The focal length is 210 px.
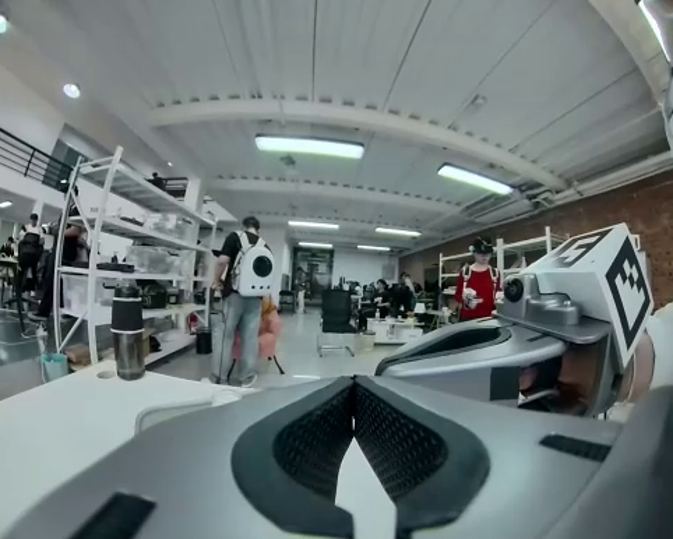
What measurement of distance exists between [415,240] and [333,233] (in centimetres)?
215.3

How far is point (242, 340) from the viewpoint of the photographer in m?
1.84

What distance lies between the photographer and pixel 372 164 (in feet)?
9.91

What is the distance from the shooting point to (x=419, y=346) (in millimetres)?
132

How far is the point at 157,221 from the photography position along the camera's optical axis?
2033 mm

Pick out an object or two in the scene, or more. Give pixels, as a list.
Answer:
- exposed brick wall (613, 211)

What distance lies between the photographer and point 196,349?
263.8cm

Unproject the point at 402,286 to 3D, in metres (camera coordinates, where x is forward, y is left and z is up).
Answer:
(4.951, -1.601, -0.425)

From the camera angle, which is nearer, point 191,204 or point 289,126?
point 289,126

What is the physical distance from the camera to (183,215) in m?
2.33

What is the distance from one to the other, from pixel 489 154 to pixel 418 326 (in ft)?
10.15

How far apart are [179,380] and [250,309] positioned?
1.38 meters

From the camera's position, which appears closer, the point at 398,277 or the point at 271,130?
the point at 271,130

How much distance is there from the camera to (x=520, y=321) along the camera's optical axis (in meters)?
0.12

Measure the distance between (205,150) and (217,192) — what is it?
4.905 feet

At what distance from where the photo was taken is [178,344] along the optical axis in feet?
7.59

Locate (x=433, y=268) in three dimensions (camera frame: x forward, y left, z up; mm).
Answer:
(5138, -2503, 20)

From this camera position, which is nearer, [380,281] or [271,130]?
[271,130]
